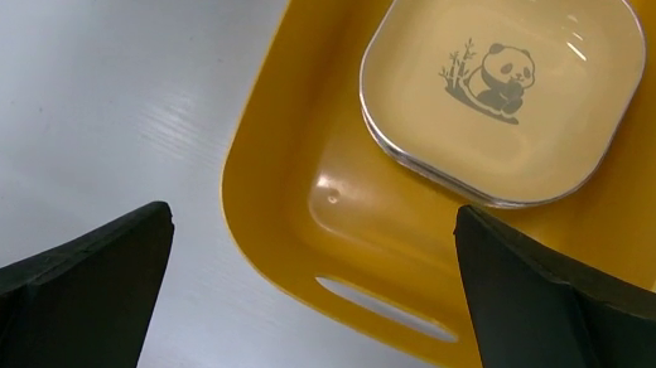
Report fingertip-to-yellow plate @ [321, 206] range. In m, please. Number only. 0.200
